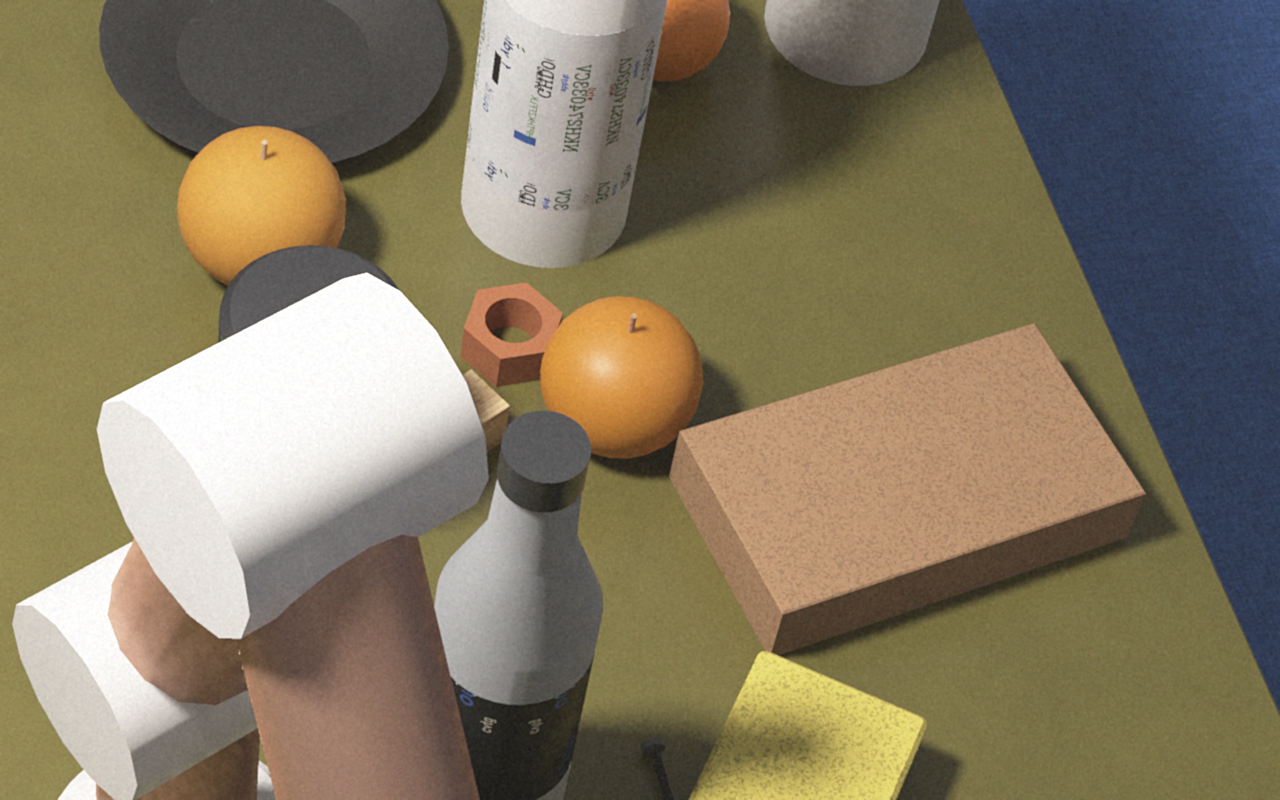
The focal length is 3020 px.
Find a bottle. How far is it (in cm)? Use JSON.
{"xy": [524, 614], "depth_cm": 104.7}
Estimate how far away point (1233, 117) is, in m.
2.476
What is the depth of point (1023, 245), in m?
1.396
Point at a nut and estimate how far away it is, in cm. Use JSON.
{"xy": [508, 313], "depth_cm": 132.1}
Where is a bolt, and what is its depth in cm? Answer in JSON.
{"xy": [654, 751], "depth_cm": 120.1}
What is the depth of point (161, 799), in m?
1.034
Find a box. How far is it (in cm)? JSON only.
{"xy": [903, 487], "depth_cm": 125.9}
